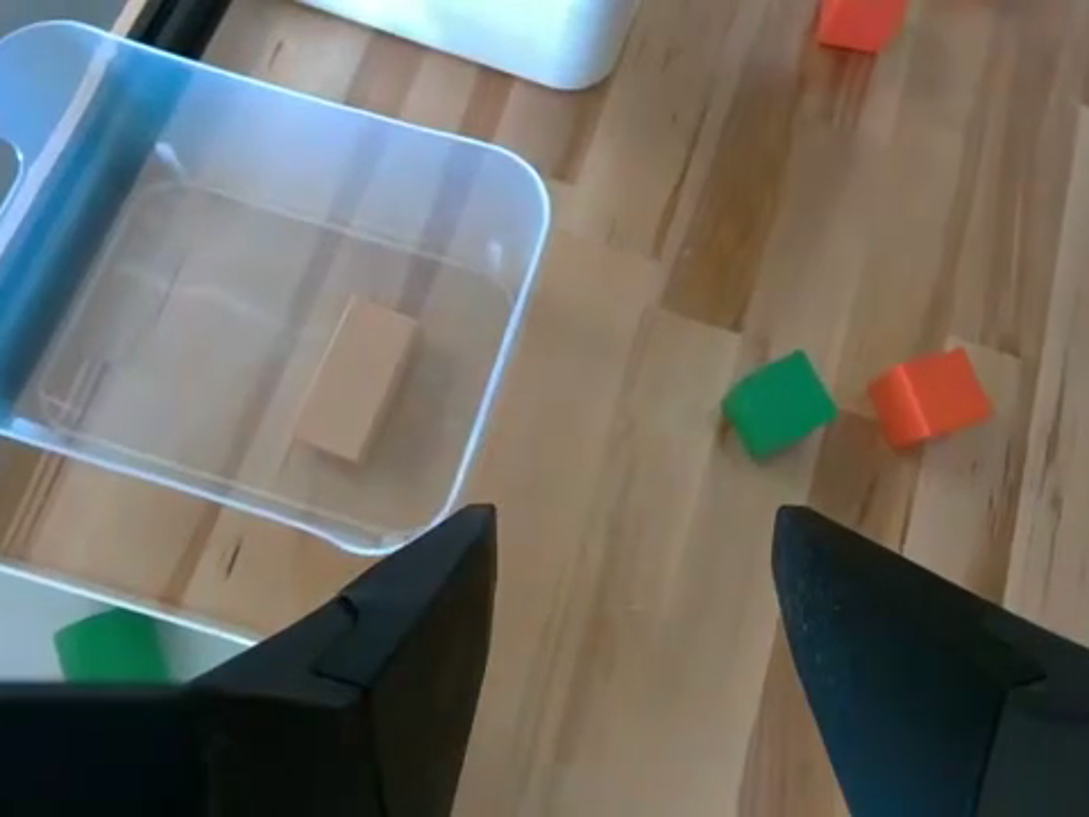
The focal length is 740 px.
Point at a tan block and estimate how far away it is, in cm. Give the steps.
Position in the image: (355, 380)
Edges: (325, 452), (388, 306)
Apparent size = √((388 − 325)² + (452 − 306)²) = 159 px
True size ≈ 6.3 cm
Distance from the camera = focal length × true size / apparent size = 740 × 6.3 / 159 = 29.3 cm
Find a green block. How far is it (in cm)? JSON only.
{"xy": [110, 647], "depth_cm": 24.6}
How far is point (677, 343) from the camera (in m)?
0.32
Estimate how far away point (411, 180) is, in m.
0.33
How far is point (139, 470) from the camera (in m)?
0.29
